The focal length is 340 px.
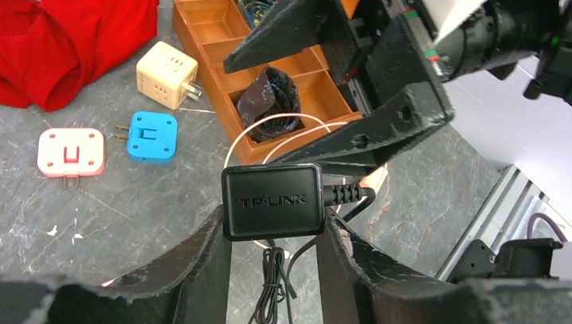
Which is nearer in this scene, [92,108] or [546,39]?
[546,39]

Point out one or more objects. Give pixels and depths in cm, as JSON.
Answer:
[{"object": "cream cube adapter", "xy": [167, 75], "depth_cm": 41.9}, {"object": "black plug", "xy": [272, 201], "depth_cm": 11.3}]

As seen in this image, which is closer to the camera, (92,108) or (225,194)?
(225,194)

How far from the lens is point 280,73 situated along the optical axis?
1.505 feet

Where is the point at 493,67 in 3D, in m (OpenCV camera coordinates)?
(0.148, -0.067, 0.248)

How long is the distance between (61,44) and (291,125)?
29.3 cm

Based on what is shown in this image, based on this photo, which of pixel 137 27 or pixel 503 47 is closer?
pixel 503 47

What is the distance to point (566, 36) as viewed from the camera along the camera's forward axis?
0.642 ft

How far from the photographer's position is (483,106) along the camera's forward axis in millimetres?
627

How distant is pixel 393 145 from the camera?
20.0 cm

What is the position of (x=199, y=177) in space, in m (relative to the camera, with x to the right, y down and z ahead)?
(-0.110, 0.020, 0.433)

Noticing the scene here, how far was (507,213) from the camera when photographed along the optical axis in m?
0.588

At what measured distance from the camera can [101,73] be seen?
1.433 feet

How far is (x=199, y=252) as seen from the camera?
0.300 ft

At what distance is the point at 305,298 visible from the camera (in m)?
0.408

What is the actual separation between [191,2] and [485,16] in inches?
16.48

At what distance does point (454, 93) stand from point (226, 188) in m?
0.645

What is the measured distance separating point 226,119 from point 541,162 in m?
0.561
